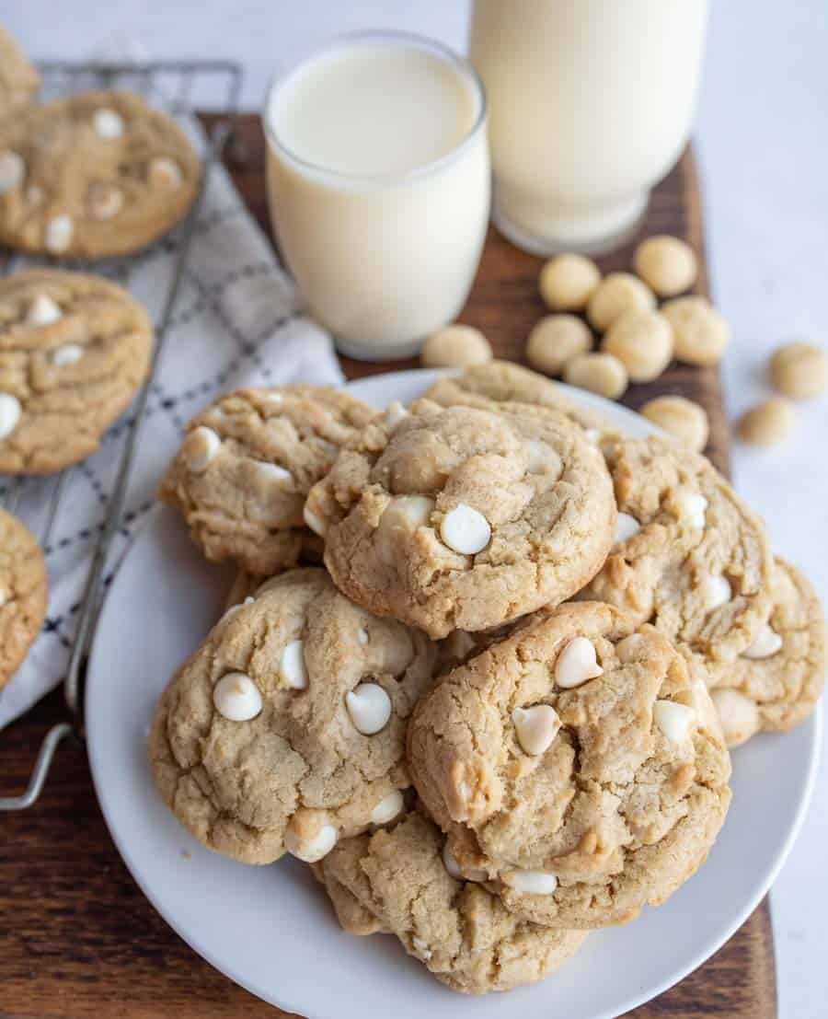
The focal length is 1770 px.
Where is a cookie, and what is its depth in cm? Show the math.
Pixel: (573, 768)
Opposite edges: (491, 648), (662, 898)
Size in the image = √((662 − 491)² + (898 − 648)²) = 303 px
True size ≈ 7.4 cm
Depth = focal length × true size ÷ size in the image = 1770 × 7.4 ÷ 303 = 43.2 cm
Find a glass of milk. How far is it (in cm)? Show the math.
Pixel: (379, 188)
Opposite edges: (373, 31), (385, 359)
Size in the image = √((385 − 373)² + (359 − 31)²) = 328 px
True size ≈ 10.2 cm
Depth = focal length × true size ÷ size in the image = 1770 × 10.2 ÷ 328 = 55.0 cm
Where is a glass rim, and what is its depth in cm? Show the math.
Pixel: (398, 40)
Opposite edges: (262, 118), (484, 92)
Size in the image = √((484 − 262)² + (118 − 92)²) = 224 px
True size ≈ 7.0 cm
Depth = focal length × true size ÷ size in the image = 1770 × 7.0 ÷ 224 = 55.3 cm
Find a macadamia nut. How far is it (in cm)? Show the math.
Pixel: (640, 343)
Opposite edges: (624, 313), (658, 376)
Size in the image = √((658 − 624)² + (376 − 313)²) = 72 px
True size ≈ 2.3 cm
Depth = focal length × true size ÷ size in the image = 1770 × 2.3 ÷ 72 = 56.5 cm
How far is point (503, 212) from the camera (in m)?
0.620
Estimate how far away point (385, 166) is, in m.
0.543
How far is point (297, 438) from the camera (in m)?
0.494
